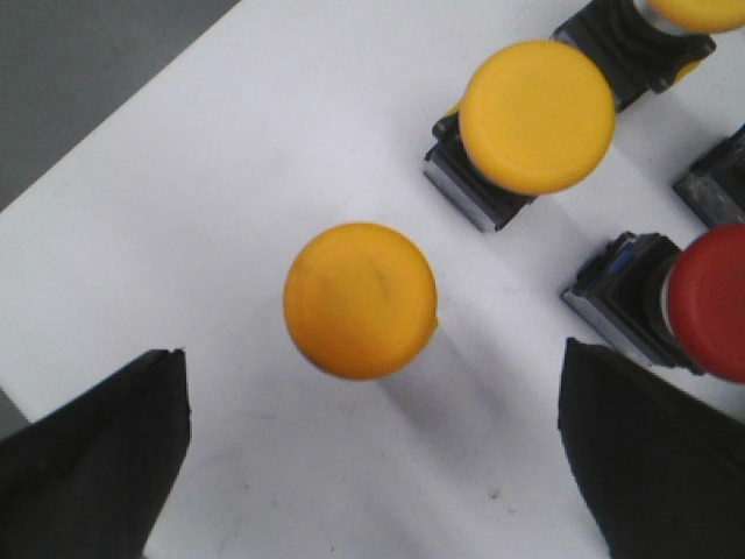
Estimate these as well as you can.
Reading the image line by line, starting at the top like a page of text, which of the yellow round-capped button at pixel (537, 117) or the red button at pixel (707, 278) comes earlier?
the yellow round-capped button
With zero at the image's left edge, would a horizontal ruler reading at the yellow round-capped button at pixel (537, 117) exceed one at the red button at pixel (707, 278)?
no
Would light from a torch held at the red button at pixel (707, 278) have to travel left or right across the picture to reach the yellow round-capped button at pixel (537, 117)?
left
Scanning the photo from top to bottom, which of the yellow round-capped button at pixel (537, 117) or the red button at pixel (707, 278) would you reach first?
the yellow round-capped button
